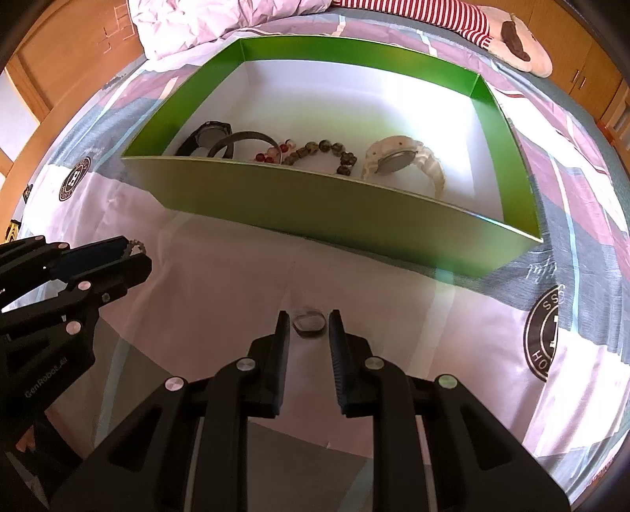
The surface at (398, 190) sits 10 centimetres from the camera.
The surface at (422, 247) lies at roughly 14 centimetres from the camera.
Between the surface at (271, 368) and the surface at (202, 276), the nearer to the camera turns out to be the surface at (271, 368).
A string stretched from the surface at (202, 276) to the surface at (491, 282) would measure 22 centimetres.
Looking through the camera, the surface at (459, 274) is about 15 centimetres away.
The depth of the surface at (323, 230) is 15 centimetres.
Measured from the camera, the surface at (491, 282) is 15 centimetres away.
